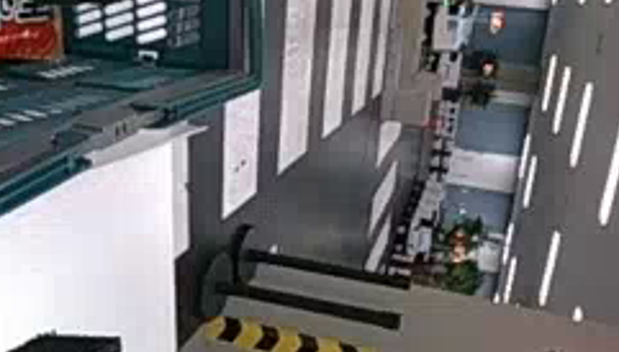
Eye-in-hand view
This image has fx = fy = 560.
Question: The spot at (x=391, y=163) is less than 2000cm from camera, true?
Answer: yes

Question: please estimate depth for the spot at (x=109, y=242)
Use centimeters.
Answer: 53.5cm

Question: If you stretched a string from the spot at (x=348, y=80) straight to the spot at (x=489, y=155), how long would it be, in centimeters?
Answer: 1028.8cm

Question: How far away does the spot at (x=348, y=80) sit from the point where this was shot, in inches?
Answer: 184.4in

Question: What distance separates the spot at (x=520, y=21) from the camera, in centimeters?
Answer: 1298.9cm

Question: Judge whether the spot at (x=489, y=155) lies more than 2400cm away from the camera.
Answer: no

